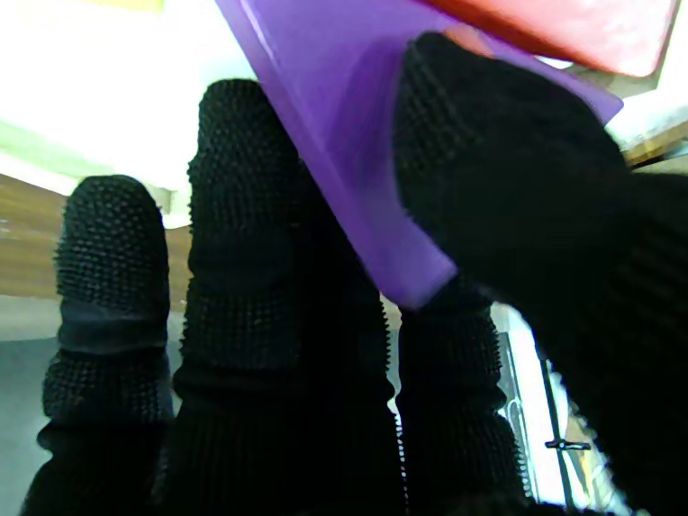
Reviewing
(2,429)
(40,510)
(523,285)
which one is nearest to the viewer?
(523,285)

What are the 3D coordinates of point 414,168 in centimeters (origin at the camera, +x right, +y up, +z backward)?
(1.0, 1.3, -7.4)

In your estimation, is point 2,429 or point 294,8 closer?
point 294,8

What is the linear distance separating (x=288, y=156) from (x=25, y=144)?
2.83 inches

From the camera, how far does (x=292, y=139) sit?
8.6 centimetres

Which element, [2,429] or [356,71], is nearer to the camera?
[356,71]

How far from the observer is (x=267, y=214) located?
85 mm

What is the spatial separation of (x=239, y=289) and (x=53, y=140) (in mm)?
70

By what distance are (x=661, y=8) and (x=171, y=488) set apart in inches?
4.46

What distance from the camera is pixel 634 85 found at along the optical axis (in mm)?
106

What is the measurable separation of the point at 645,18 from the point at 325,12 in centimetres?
5.3

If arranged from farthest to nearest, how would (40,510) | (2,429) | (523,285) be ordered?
(2,429)
(40,510)
(523,285)

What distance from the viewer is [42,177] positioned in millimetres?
120

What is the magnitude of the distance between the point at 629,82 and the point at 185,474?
0.373 ft

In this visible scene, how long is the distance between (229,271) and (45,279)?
0.235m

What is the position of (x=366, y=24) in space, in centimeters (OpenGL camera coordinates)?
(0.4, 3.9, -8.2)

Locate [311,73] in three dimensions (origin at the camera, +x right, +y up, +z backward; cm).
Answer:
(-0.6, 3.0, -7.9)

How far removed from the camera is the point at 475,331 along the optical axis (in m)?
0.122

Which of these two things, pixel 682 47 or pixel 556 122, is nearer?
pixel 556 122

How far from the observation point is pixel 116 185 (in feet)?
0.316

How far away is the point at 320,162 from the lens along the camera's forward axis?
8.8 centimetres

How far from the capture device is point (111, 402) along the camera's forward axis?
0.099 m

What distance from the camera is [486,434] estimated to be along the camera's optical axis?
11.7 cm
